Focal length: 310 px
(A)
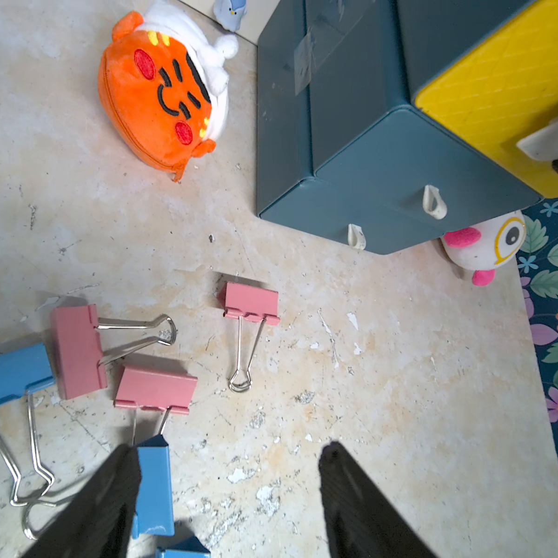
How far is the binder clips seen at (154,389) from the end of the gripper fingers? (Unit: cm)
12.5 cm
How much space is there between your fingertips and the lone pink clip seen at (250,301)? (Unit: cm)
16.2 cm
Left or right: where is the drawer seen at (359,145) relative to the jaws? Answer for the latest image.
right
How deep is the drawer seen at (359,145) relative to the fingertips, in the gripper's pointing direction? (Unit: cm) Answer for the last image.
15.4 cm
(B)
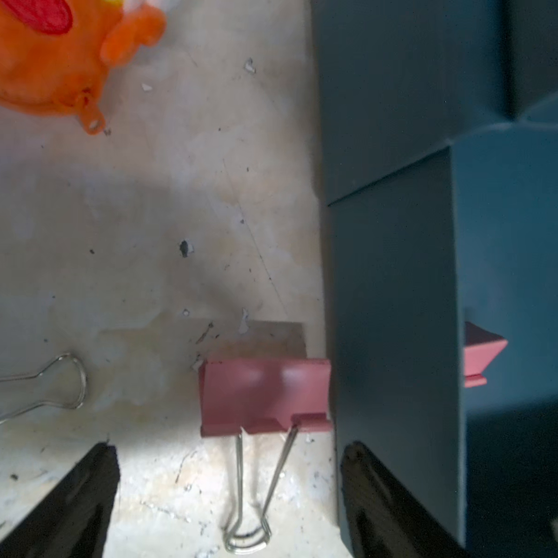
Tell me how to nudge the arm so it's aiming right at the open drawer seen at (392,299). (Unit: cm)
right by 5.2 cm, then up by 3.6 cm
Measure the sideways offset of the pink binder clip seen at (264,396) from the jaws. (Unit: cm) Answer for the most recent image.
right by 1.1 cm
